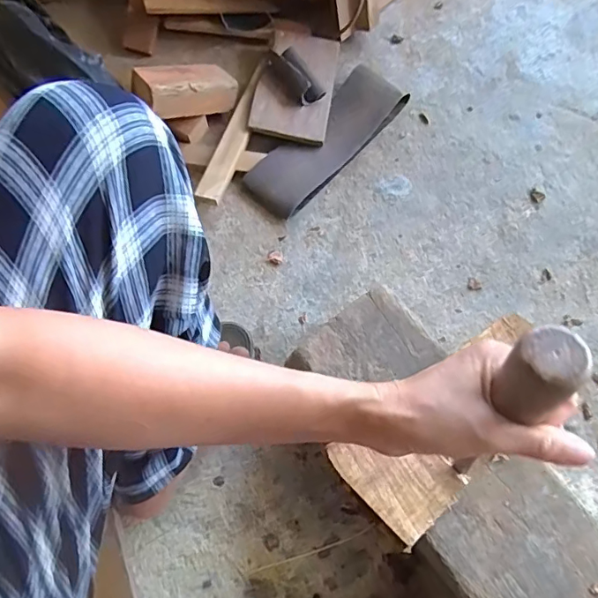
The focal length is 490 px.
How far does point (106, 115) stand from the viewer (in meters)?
0.31

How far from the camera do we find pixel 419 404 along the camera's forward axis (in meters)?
0.29

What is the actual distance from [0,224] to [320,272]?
18.33 inches

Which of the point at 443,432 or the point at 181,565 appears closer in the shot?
the point at 443,432

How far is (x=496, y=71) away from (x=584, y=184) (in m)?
0.25

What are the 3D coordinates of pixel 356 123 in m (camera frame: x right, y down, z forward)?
(0.087, -0.264, 0.750)

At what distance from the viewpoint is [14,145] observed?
304 mm

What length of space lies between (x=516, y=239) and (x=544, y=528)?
41.6 cm

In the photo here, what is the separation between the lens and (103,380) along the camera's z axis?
0.25 m

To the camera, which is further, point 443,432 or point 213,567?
point 213,567

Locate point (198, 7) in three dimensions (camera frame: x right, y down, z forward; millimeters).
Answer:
(-167, -485, 830)

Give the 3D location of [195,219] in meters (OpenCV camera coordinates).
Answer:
(-0.077, -0.059, 0.365)

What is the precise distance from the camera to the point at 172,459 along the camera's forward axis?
0.50 meters

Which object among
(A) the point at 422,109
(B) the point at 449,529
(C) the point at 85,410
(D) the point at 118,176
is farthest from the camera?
(A) the point at 422,109

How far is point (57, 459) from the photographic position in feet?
1.06

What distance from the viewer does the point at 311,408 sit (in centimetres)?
28.3

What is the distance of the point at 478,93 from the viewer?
82.7 cm

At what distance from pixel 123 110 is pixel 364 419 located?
24.8 cm

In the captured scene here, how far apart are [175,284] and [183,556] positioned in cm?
39.3

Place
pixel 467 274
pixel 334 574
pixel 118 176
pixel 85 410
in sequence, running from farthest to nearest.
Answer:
pixel 467 274
pixel 334 574
pixel 118 176
pixel 85 410

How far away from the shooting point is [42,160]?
0.30 metres

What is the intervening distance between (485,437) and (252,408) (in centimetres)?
13.3

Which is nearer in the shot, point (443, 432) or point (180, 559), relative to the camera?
point (443, 432)
